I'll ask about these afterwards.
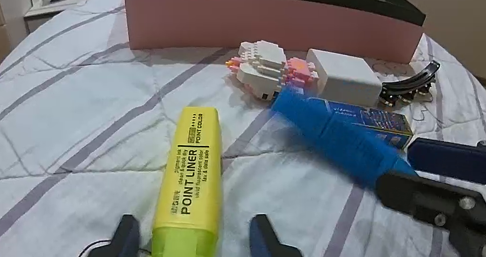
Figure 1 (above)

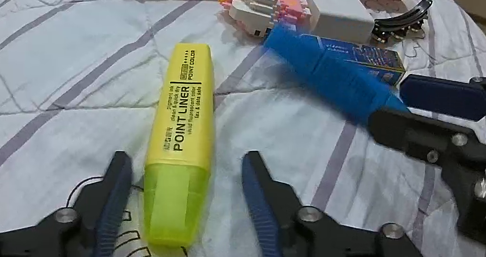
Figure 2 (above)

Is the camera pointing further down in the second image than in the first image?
Yes

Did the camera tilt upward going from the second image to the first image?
Yes

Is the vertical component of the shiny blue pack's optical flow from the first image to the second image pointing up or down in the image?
Up

